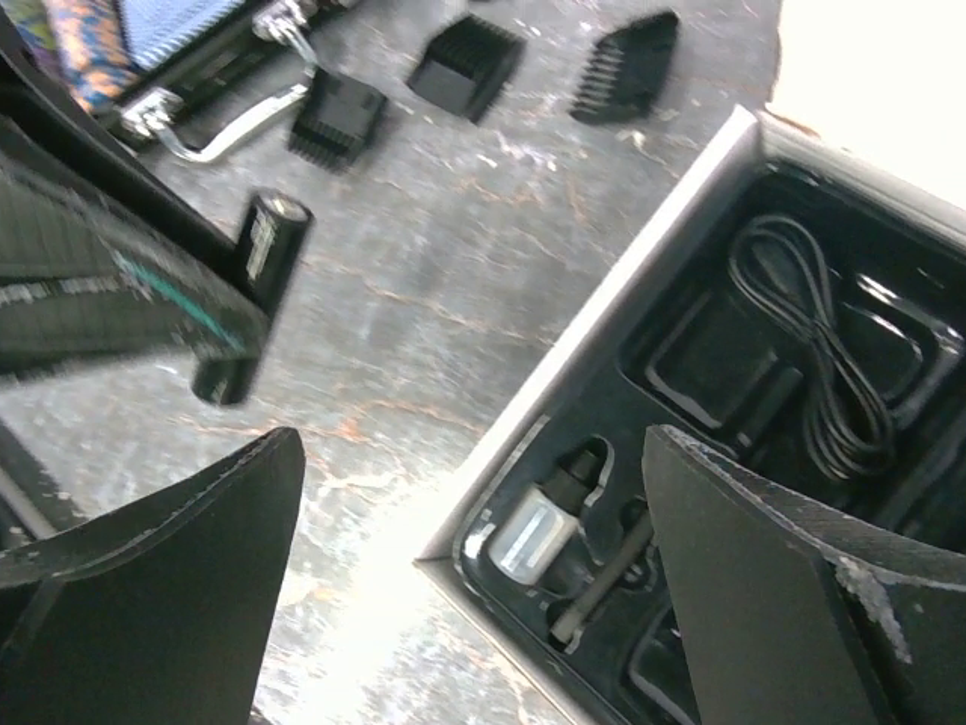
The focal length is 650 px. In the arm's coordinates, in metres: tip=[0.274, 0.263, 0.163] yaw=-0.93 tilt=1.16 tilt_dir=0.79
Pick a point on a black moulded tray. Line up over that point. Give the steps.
Black moulded tray: at (945, 328)
Going straight down, the gripper lands at: (560, 474)
Offset right in the picture ≈ 0.138 m
Offset up in the picture ≈ 0.051 m
Picture right, in the arm's axes = (cos(yaw), sin(yaw)) = (cos(-0.93), sin(-0.93)) = (0.598, -0.802)
Picture up, in the arm's axes = (-sin(yaw), cos(yaw)) = (0.802, 0.598)
Move = offset right × picture right + offset up × picture up = 0.138 × (0.598, -0.802) + 0.051 × (0.802, 0.598) = (0.123, -0.080) m
Target = tip + move = (0.274, 0.263) + (0.123, -0.080) = (0.397, 0.183) m
Length of the move = √(0.123² + (-0.080)²) = 0.147 m
Already lined up (within 0.02 m)? 0.147 ≥ 0.02, so no
